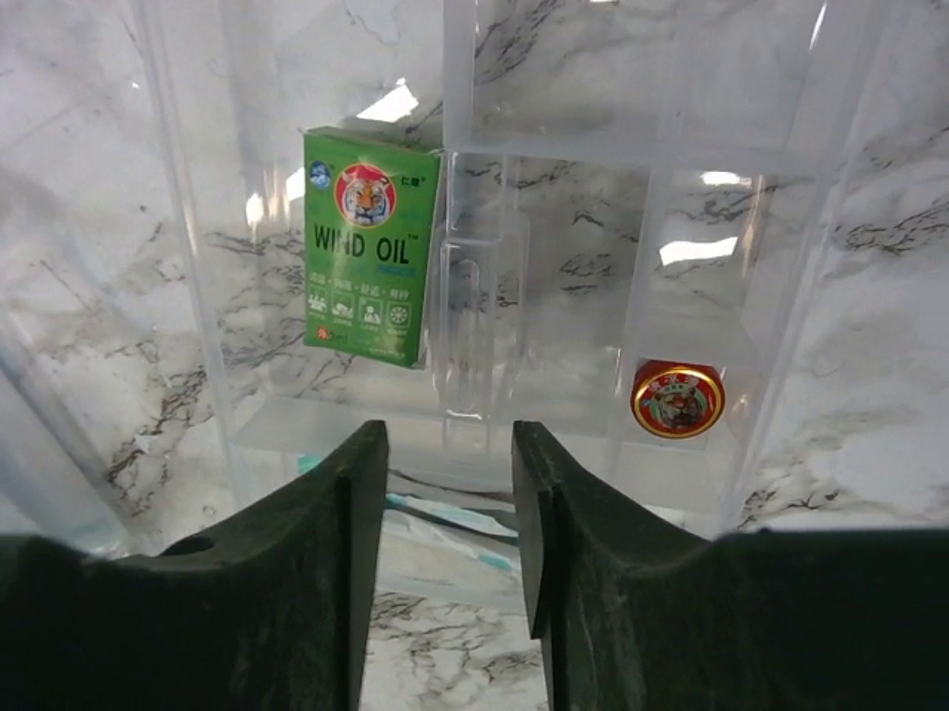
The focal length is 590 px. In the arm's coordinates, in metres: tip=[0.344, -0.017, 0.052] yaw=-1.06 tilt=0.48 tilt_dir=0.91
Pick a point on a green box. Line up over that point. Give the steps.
Green box: at (369, 245)
Going straight down, the gripper lands at: (477, 366)
Error right in the image ~ -0.022 m
Error up in the image ~ 0.044 m
Image right, in the arm's axes = (cos(yaw), sin(yaw)) = (cos(-1.06), sin(-1.06)) = (0.489, -0.872)
Image up, in the arm's axes = (-sin(yaw), cos(yaw)) = (0.872, 0.489)
Move = error right * image right + error up * image up = -0.022 * (0.489, -0.872) + 0.044 * (0.872, 0.489) = (0.028, 0.041) m
Target = tip + move = (0.344, -0.017) + (0.028, 0.041) = (0.372, 0.024) m
Length of the move = sqrt(0.028**2 + 0.041**2) = 0.050 m
Lined up before the move (within 0.02 m)? 0.050 >= 0.02, so no
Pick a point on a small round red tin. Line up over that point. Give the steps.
Small round red tin: at (676, 399)
Going straight down, the gripper lands at: (477, 366)
Error right in the image ~ 0.059 m
Error up in the image ~ 0.000 m
Image right, in the arm's axes = (cos(yaw), sin(yaw)) = (cos(-1.06), sin(-1.06)) = (0.489, -0.872)
Image up, in the arm's axes = (-sin(yaw), cos(yaw)) = (0.872, 0.489)
Move = error right * image right + error up * image up = 0.059 * (0.489, -0.872) + 0.000 * (0.872, 0.489) = (0.029, -0.051) m
Target = tip + move = (0.344, -0.017) + (0.029, -0.051) = (0.373, -0.068) m
Length of the move = sqrt(0.029**2 + (-0.051)**2) = 0.059 m
Lined up before the move (within 0.02 m)? 0.059 >= 0.02, so no
